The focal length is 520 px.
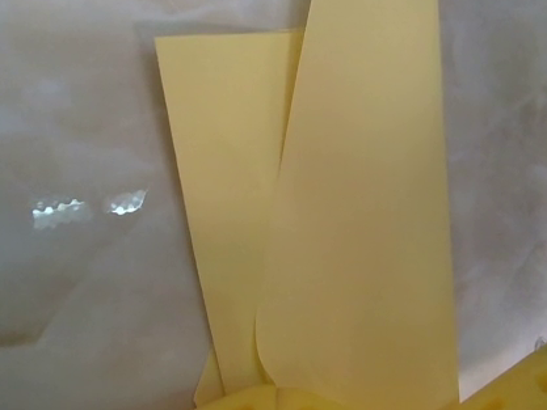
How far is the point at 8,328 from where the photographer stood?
0.071 m

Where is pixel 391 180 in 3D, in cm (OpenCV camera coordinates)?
(2.5, -0.5, 10.8)

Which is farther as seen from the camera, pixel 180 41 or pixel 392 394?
pixel 392 394

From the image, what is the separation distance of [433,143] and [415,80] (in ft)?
0.048

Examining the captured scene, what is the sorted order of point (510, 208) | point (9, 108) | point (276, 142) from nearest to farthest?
point (9, 108) < point (276, 142) < point (510, 208)

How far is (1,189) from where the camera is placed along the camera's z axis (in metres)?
0.071

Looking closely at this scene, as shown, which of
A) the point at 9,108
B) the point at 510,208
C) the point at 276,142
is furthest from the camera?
the point at 510,208

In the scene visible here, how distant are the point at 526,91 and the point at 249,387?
10.9 centimetres

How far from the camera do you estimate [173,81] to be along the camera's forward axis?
0.276 ft

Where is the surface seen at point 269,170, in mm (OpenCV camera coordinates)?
(-1, -6, 94)

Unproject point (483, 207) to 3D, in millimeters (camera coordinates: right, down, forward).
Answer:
(53, 1, 131)

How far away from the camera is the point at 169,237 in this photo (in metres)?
0.084

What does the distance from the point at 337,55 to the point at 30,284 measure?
6.8 cm

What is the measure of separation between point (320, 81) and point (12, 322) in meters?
0.066

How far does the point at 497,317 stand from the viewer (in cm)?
13.5

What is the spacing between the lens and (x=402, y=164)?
11.0 cm

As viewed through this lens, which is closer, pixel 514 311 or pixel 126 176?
pixel 126 176

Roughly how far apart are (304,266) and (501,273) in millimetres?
67

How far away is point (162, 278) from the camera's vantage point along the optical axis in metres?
0.083

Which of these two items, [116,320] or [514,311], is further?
[514,311]

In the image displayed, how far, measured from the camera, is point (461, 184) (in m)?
0.126

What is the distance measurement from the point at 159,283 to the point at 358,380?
48 millimetres

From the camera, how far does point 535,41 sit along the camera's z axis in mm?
144
